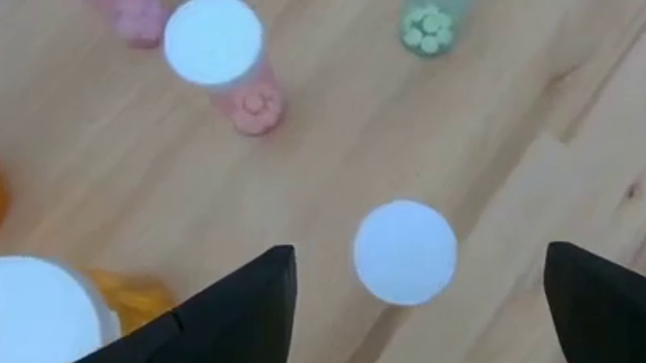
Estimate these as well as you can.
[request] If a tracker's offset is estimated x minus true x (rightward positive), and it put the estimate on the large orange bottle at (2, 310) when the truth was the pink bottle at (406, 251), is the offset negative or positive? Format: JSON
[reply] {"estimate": "negative"}
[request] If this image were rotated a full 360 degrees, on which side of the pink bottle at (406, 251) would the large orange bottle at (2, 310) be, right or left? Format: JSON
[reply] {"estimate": "left"}
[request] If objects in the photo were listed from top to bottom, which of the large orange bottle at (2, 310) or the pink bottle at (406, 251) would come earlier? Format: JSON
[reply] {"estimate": "the pink bottle"}
